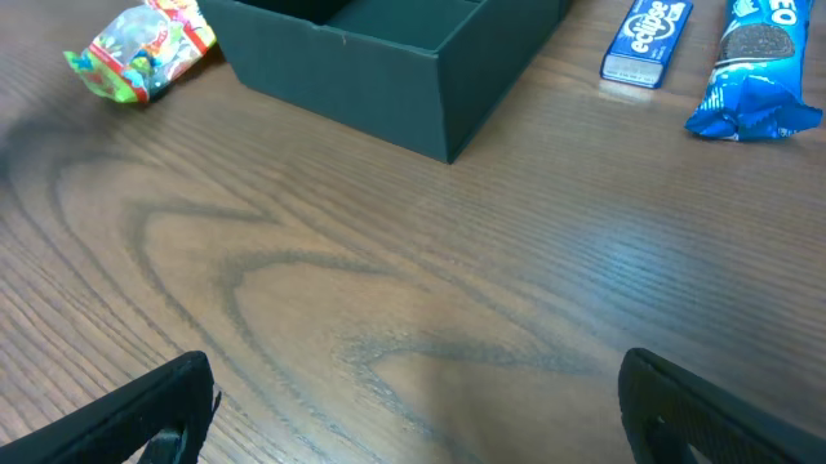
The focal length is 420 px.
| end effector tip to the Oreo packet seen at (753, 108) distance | 0.245 m |
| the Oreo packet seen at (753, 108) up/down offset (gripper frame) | 0.038 m up |
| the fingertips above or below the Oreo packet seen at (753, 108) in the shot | below |
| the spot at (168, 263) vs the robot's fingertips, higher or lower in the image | higher |
